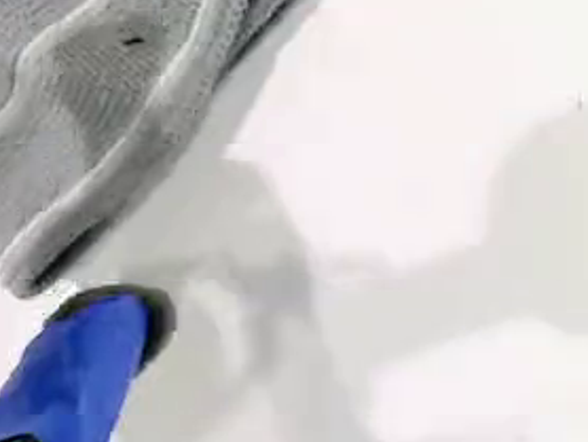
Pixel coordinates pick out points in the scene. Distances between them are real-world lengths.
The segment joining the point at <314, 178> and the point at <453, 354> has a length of 42 mm.
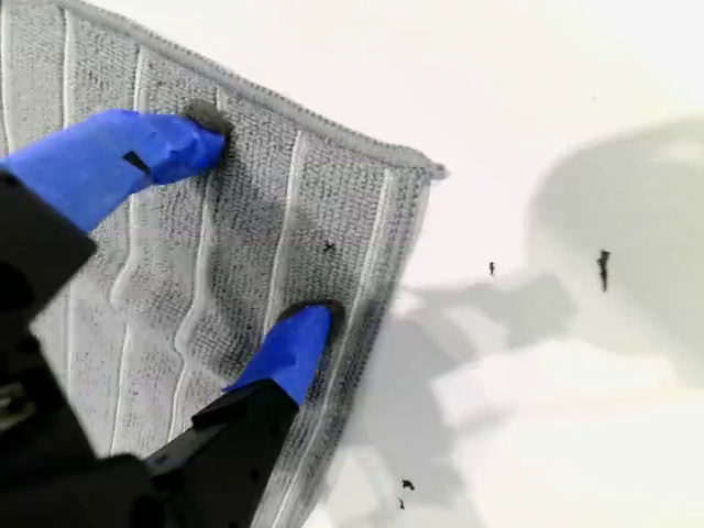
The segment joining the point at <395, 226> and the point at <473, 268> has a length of 21 mm.
